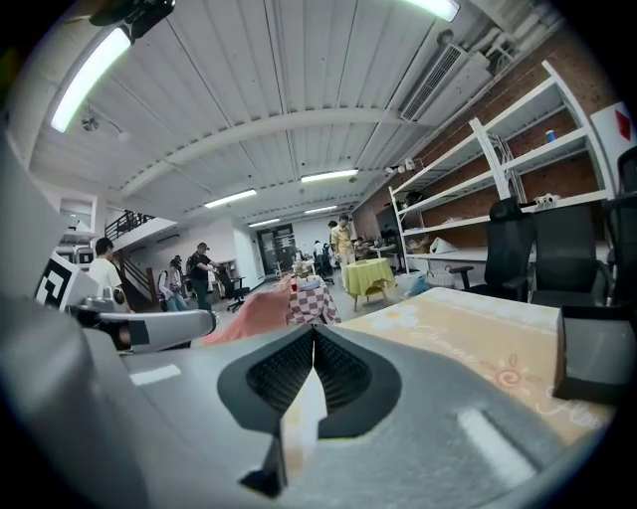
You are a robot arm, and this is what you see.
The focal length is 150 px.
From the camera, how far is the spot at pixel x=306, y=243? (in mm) Approximately 5058 mm.
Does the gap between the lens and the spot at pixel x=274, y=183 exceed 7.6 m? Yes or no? No.
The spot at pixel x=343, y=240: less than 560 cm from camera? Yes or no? Yes.
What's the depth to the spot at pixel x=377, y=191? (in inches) Approximately 167.9 in.
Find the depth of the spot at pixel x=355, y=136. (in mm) Approximately 2271 mm.
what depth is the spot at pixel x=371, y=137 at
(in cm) Approximately 207.9 cm.
